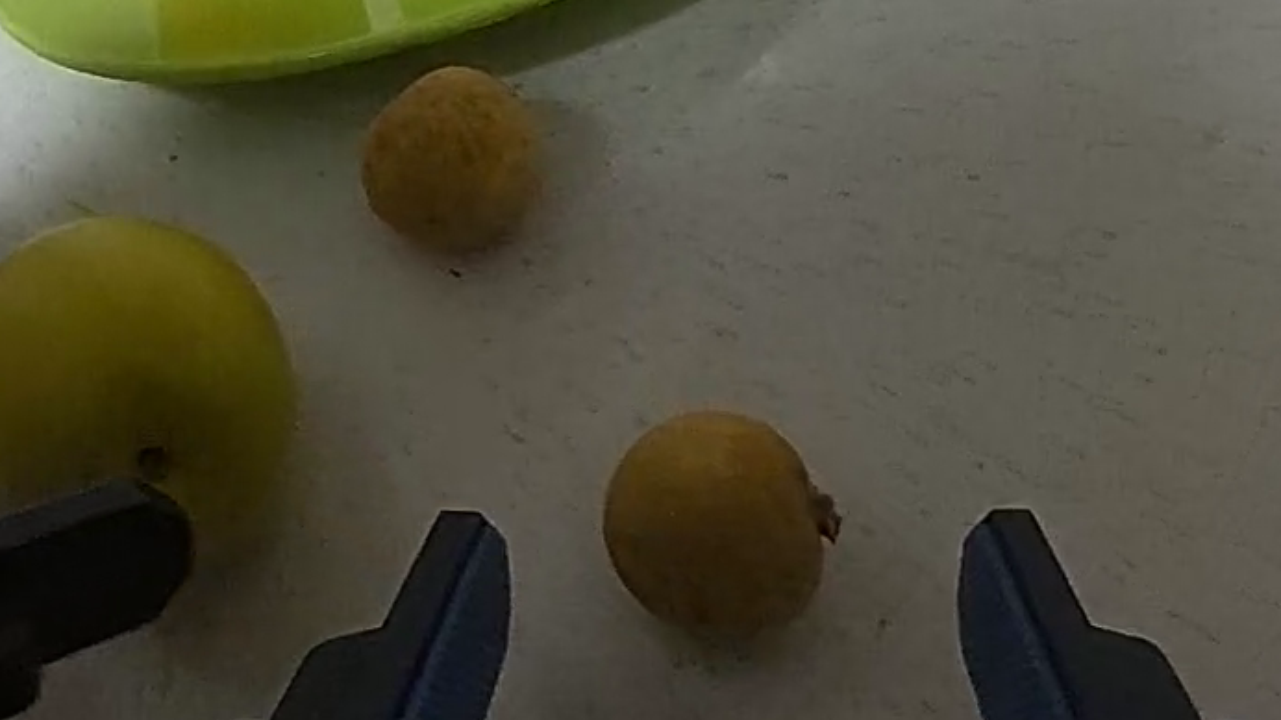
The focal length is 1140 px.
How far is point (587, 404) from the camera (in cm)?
16.2
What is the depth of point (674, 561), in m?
0.126
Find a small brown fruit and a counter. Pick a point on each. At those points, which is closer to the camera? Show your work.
Small brown fruit: at (713, 521), depth: about 12.6 cm
Counter: at (1274, 67), depth: about 19.3 cm
Comparison: 12.6 < 19.3
Closer: small brown fruit
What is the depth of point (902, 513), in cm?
14.8
